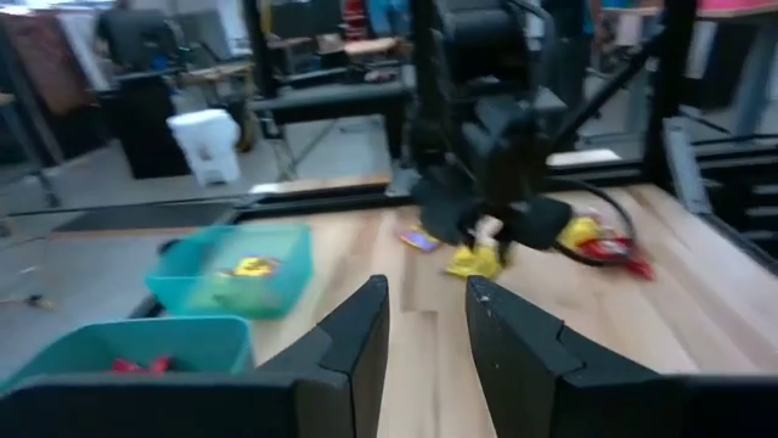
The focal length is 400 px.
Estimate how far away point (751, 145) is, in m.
0.669
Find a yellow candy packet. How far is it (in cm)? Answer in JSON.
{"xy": [474, 262], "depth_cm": 50.2}
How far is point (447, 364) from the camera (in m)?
0.375
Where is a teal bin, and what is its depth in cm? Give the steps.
Pixel: (209, 280)
Edges: (152, 271), (311, 271)
Size in the image = 311 - 152 = 159 px
True size ≈ 19.7 cm
Distance from the camera = focal length × true size / size in the image = 400 × 19.7 / 159 = 49.6 cm
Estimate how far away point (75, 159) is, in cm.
488.8
